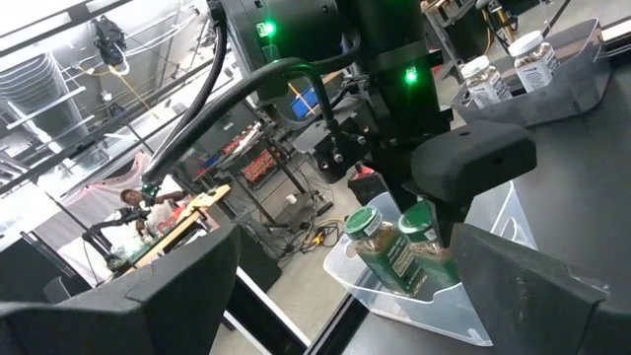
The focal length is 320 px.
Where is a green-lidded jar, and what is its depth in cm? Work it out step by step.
Location: (380, 243)
Edge pixels: (353, 213), (419, 289)
Apparent span = sqrt((419 - 353)^2 + (289 - 213)^2) = 101 px
Real span ≈ 11.4 cm
Depth = focal length * real span / apparent span = 320 * 11.4 / 101 = 36.1 cm
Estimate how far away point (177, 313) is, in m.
0.07
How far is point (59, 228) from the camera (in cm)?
324.2
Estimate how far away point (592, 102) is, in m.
0.43
